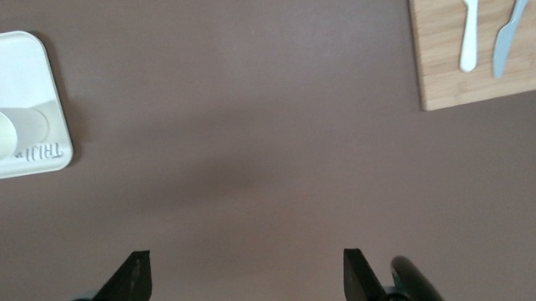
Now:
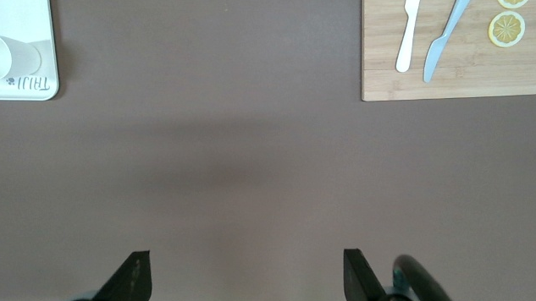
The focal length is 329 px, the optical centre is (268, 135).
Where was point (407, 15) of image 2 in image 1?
[466, 5]
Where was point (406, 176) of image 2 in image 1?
[484, 187]
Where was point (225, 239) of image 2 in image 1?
[288, 289]
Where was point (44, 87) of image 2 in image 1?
[56, 154]
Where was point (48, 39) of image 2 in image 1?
[53, 99]
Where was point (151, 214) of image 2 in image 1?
[199, 275]
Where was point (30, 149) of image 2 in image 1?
[51, 225]
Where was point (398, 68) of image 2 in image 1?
[462, 68]
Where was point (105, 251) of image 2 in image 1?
out of view
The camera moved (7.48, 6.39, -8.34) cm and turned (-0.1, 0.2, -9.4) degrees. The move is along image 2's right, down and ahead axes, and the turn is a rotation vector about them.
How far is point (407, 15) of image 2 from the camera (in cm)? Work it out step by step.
Same point in image 1: (466, 5)
Lens distortion: small
With the camera's turn undone = (466, 5) rotated by (0.1, -0.2, 9.4) degrees = (483, 39)
Parallax in x = 483 - 407 = 76 px
Pixels from centre = 483 - 268 = 215 px
Depth = (focal length * move right - pixels from centre * move ahead) / parallax = (329 * 7.48 - 215 * (-8.34)) / 76 = (2460.92 - (-1793.1)) / 76 = 4254.02 / 76 = 56.0 cm
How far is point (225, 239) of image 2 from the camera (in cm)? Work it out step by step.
Same point in image 1: (288, 289)
Lens distortion: small
With the camera's turn undone = (288, 289) rotated by (0.1, -0.2, 9.4) degrees = (261, 289)
Parallax in y = 289 - 239 = 50 px
Pixels from centre = 289 - 135 = 154 px
Depth = (focal length * move down - pixels from centre * move ahead) / parallax = (329 * 6.39 - 154 * (-8.34)) / 50 = (2102.31 - (-1284.36)) / 50 = 3386.67 / 50 = 67.7 cm
